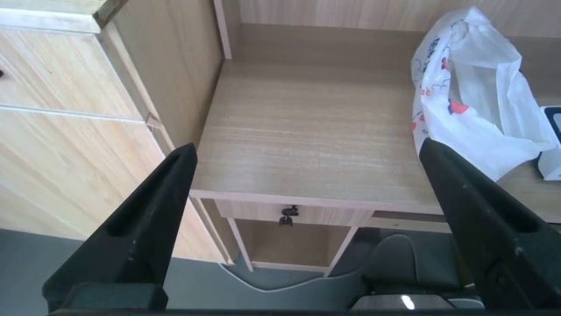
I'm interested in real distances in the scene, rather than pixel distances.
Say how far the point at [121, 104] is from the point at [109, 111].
I'd say 2.6 cm.
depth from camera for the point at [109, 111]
Maybe 35.2 cm.
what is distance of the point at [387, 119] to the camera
Its depth is about 50.7 cm.
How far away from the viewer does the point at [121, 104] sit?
About 34.0 cm.
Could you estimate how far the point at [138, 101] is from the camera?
I'd say 34.3 cm.
